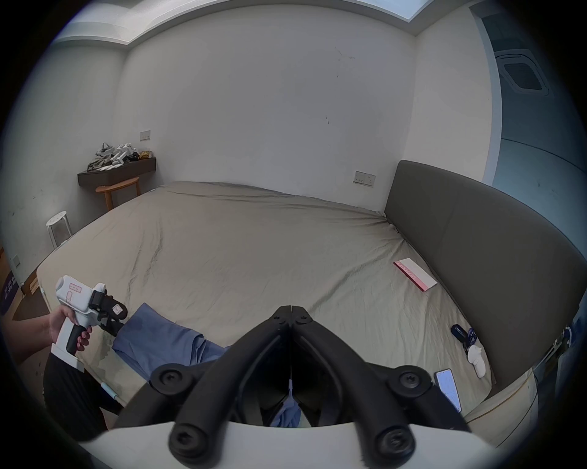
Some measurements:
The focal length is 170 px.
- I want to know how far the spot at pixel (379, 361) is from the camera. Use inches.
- ~12.8 inches
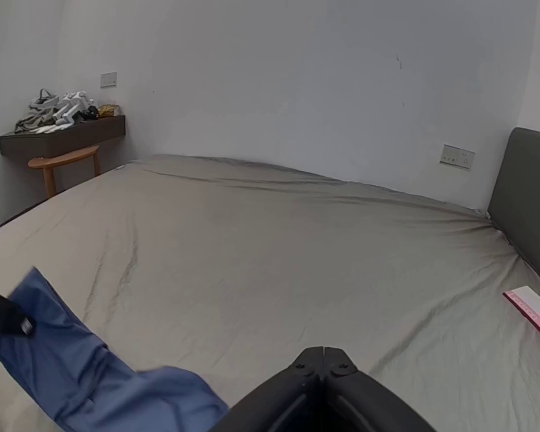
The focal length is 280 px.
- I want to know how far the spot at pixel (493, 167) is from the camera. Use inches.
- ~43.0 inches
